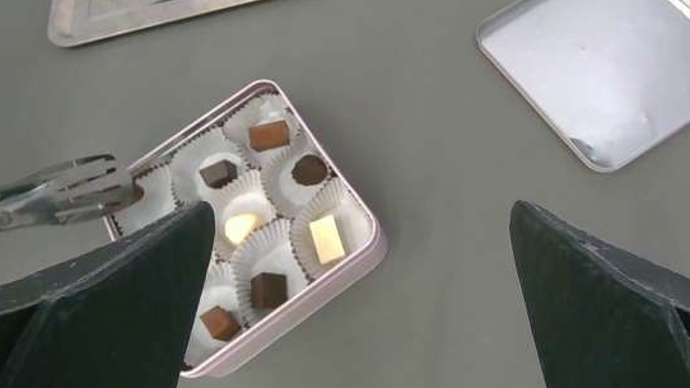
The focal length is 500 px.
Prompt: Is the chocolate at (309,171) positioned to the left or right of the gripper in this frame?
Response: left

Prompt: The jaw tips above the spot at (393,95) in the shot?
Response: no

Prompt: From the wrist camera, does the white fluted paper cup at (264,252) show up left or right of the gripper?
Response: left

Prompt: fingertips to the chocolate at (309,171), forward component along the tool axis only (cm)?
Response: 17.8

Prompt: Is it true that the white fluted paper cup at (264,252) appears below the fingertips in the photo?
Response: yes

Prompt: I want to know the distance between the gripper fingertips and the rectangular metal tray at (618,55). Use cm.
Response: 39.2

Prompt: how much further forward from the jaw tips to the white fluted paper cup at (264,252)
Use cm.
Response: 11.5

